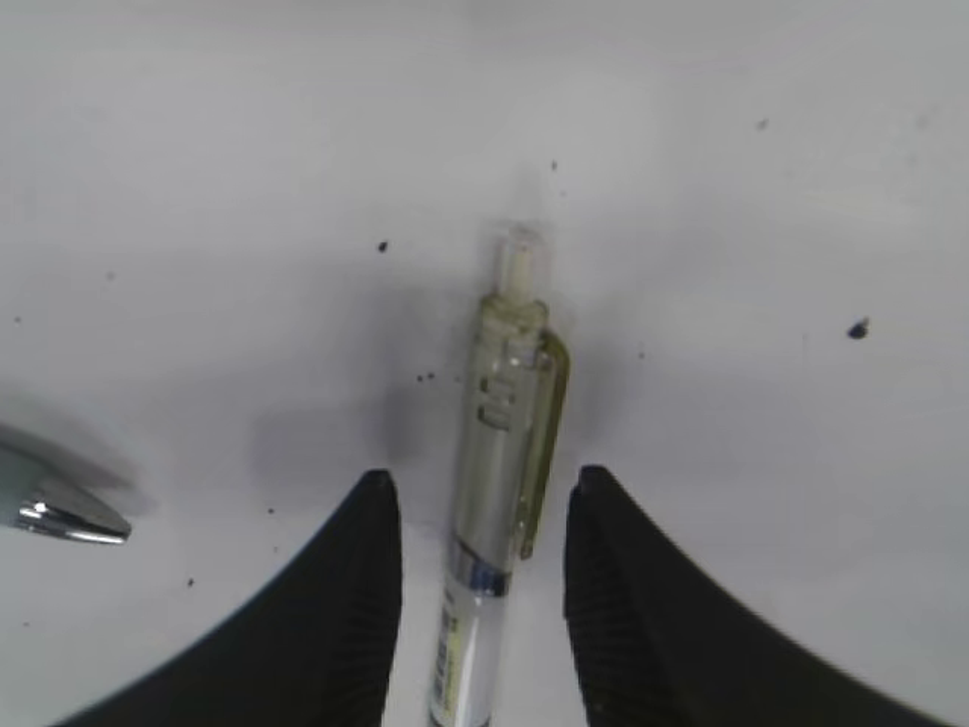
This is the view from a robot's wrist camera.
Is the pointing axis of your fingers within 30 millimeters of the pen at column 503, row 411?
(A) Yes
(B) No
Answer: (A)
